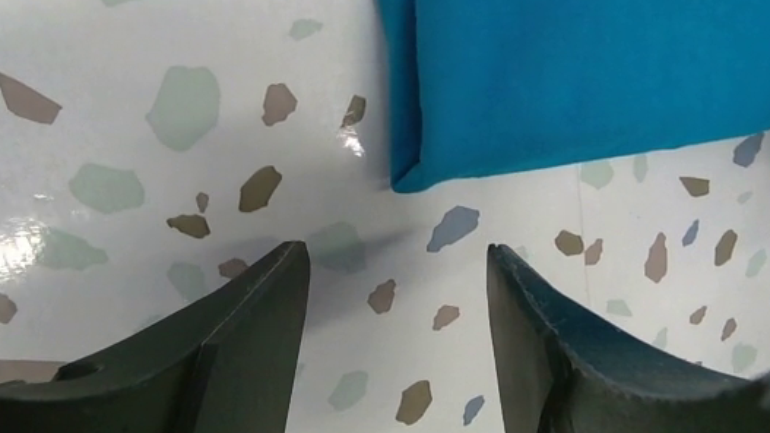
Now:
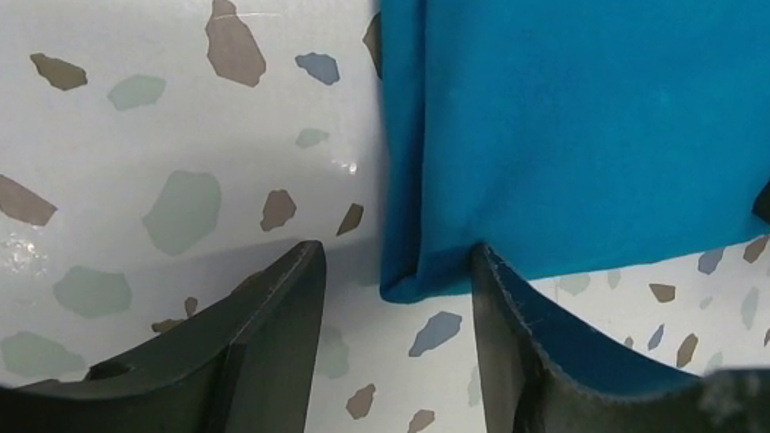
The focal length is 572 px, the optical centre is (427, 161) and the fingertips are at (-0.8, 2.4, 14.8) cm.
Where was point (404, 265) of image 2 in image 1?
[411, 153]
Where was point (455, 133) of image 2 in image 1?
[449, 13]
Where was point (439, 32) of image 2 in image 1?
out of view
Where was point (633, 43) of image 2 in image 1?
out of view
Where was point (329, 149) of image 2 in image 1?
[324, 40]
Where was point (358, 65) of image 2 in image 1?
out of view
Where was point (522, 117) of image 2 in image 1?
out of view
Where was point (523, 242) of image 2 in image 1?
[532, 124]
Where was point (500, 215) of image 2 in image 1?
[504, 96]
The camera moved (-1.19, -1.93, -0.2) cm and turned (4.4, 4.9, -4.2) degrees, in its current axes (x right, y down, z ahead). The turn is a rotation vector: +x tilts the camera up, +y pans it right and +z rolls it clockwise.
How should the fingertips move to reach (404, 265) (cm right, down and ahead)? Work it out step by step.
Match in image 1: (411, 153)
Lens distortion: small
Without the rotation = (411, 153) rotated by (-4.4, -4.9, 4.2) degrees = (361, 194)
Disparity in y = 194 - 265 = -71 px
Pixels from centre = 194 - 161 = 33 px
Depth = (focal length × move down - pixels from centre × move ahead) / disparity = (572 × (-1.93) - 33 × (-0.2)) / (-71) = (-1103.96 - (-6.6)) / (-71) = -1097.36 / (-71) = 15.5 cm
Right of the camera = (x - centre x) × depth / focal length = (404 - 427) × 15.5 / 572 = -0.6 cm
Down from the camera = (y - centre y) × depth / focal length = (265 - 161) × 15.5 / 572 = 2.8 cm
Offset = (right, down, depth) - fingertips = (-0.6, 2.8, 15.5) - (-0.8, 2.4, 14.8) = (0.2, 0.4, 0.7) cm
Would closing now pinch that exact spot? yes
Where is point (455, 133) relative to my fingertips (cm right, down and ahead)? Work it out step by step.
Match in image 1: (449, 13)
Lens distortion: small
Without the rotation = (449, 13) rotated by (-4.4, -4.9, 4.2) degrees = (409, 59)
Disparity in y = 59 - 133 = -74 px
Pixels from centre = 59 - 161 = -102 px
Depth = (focal length × move down - pixels from centre × move ahead) / disparity = (572 × (-1.93) - (-102) × (-0.2)) / (-74) = (-1103.96 - 20.4) / (-74) = -1124.36 / (-74) = 15.2 cm
Right of the camera = (x - centre x) × depth / focal length = (455 - 427) × 15.2 / 572 = 0.7 cm
Down from the camera = (y - centre y) × depth / focal length = (133 - 161) × 15.2 / 572 = -0.7 cm
Offset = (right, down, depth) - fingertips = (0.7, -0.7, 15.2) - (-0.8, 2.4, 14.8) = (1.5, -3.1, 0.4) cm
Would closing now pinch that exact spot? no
